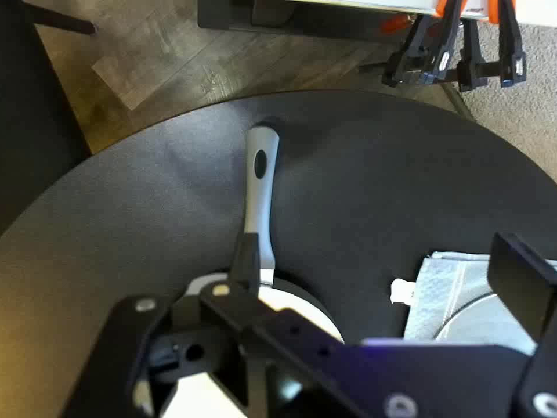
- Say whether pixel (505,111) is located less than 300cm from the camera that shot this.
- Yes
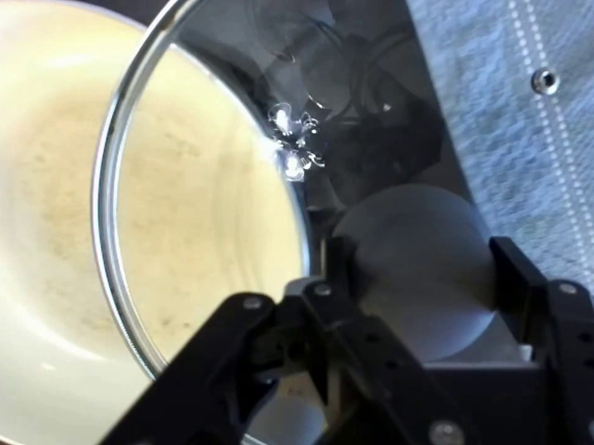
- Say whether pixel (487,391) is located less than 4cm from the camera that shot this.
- No
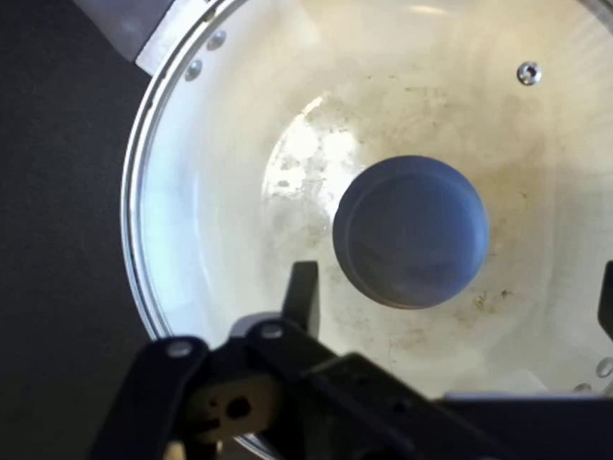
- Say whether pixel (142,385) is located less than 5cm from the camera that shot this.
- No
